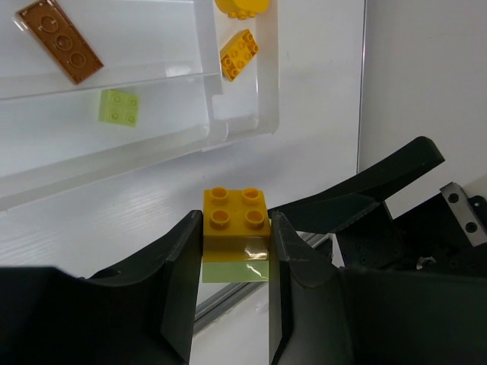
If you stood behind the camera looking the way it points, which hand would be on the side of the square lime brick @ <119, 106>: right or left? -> Left.
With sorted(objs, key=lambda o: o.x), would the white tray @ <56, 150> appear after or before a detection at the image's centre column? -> Before.
